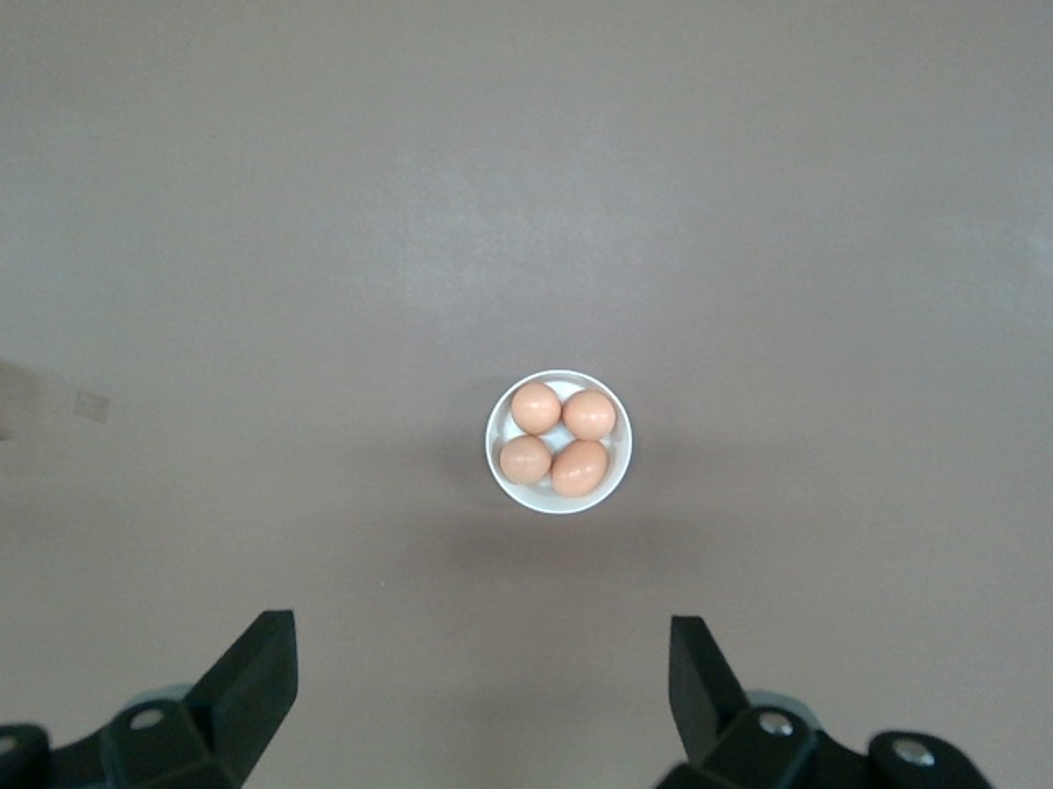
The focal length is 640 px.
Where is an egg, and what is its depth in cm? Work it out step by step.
Location: (579, 469)
Opposite edges: (579, 441), (579, 497)
Size in the image = 497 - 441 = 56 px
True size ~ 4.6 cm
Distance from the camera = focal length * true size / size in the image = 640 * 4.6 / 56 = 52.6 cm
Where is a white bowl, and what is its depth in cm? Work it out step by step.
Location: (538, 497)
Opposite edges: (486, 442), (630, 442)
Size in the image = 630 - 486 = 144 px
True size ~ 12.0 cm
Distance from the camera = focal length * true size / size in the image = 640 * 12.0 / 144 = 53.3 cm
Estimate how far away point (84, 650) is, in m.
0.59
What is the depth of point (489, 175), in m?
0.55
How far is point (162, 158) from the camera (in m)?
0.54
